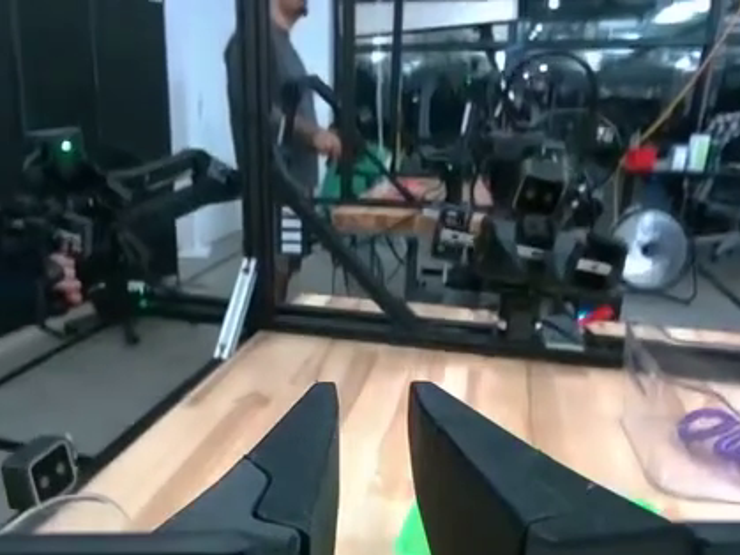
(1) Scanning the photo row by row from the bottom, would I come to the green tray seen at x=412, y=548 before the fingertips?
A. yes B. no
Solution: A
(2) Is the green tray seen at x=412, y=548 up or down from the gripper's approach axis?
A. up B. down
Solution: B
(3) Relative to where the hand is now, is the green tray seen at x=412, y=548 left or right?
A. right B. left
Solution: A
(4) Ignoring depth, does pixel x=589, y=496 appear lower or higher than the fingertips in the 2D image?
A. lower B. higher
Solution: A
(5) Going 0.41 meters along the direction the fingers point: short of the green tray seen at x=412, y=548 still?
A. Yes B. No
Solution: B
